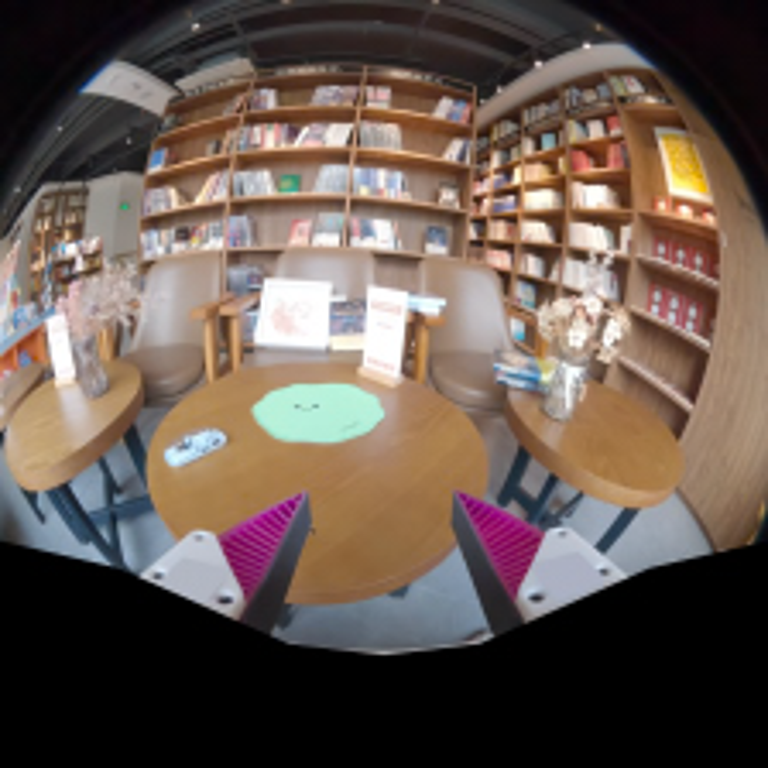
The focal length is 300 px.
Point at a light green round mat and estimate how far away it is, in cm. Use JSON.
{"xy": [317, 413], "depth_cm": 55.5}
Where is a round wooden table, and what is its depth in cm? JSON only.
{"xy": [361, 488], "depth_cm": 39.6}
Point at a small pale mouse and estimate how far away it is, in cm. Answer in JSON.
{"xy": [193, 447], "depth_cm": 39.1}
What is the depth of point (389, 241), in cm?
196.3
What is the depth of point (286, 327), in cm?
114.0
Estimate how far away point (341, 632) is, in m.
0.555
